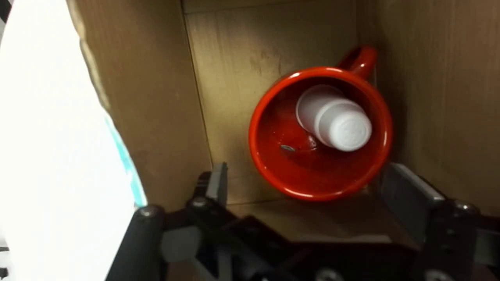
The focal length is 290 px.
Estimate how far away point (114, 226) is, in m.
0.337
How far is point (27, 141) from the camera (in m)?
0.318
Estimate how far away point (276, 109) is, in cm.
25.1
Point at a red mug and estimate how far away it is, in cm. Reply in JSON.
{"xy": [301, 176], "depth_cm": 22.2}
